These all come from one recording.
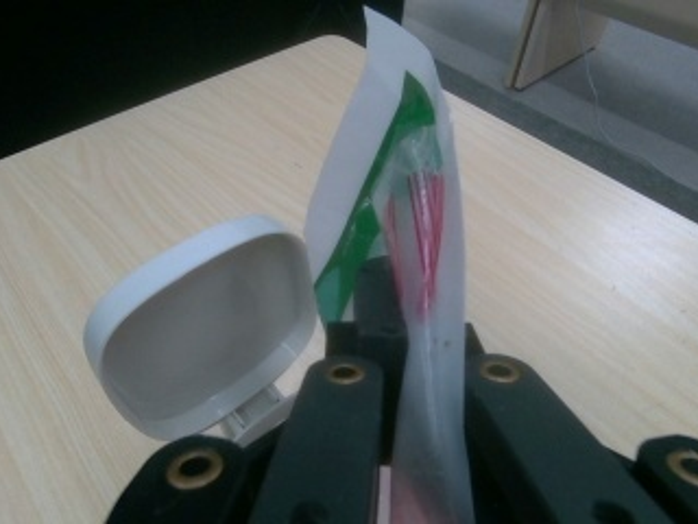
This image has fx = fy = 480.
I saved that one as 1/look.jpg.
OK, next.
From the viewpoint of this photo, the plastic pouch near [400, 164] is nine centimetres away.
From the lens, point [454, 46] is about one hundred ninety-six centimetres away.
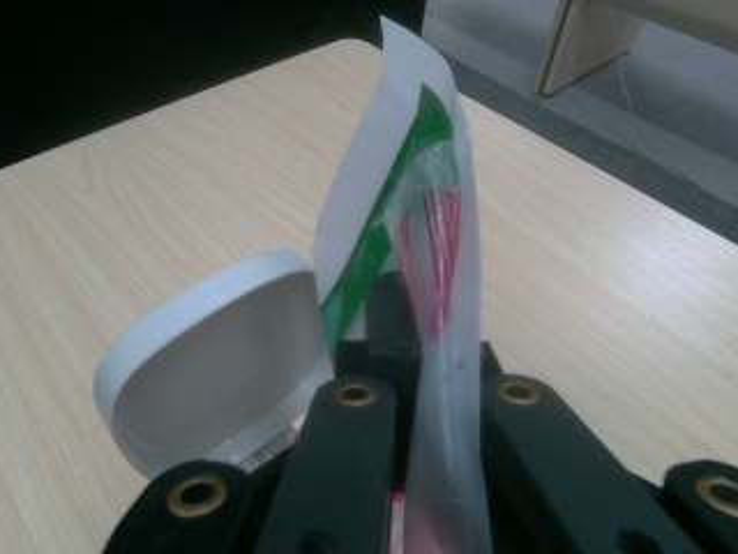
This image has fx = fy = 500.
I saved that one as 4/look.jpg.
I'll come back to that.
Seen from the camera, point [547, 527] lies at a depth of five centimetres.
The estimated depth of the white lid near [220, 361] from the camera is fourteen centimetres.
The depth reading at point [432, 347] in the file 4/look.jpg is eight centimetres.
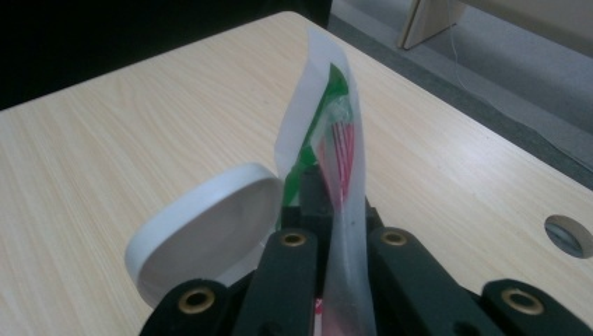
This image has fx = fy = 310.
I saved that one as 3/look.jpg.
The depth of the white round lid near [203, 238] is thirteen centimetres.
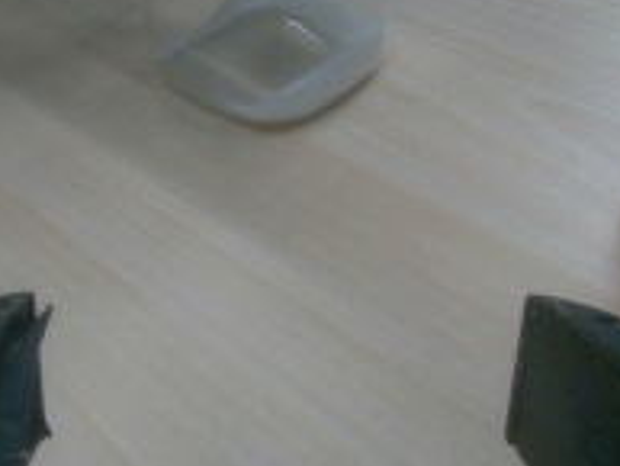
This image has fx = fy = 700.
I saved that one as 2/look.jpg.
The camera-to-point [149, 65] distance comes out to twenty-seven centimetres.
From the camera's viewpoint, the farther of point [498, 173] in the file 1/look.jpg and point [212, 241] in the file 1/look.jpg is point [498, 173] in the file 1/look.jpg.
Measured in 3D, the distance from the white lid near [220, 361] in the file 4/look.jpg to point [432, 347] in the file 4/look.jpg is eight centimetres.
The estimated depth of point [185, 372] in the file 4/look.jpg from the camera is thirteen centimetres.
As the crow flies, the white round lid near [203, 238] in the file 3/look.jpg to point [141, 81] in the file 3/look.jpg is thirty-eight centimetres.
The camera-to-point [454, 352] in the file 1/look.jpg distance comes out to eight centimetres.
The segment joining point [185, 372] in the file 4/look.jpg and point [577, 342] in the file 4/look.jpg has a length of twenty-eight centimetres.
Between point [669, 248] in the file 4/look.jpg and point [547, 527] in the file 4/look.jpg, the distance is forty-one centimetres.
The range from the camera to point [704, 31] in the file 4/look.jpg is one hundred thirty-five centimetres.
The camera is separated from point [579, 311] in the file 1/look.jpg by thirty-four centimetres.
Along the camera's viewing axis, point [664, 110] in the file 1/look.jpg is one hundred seventy centimetres out.
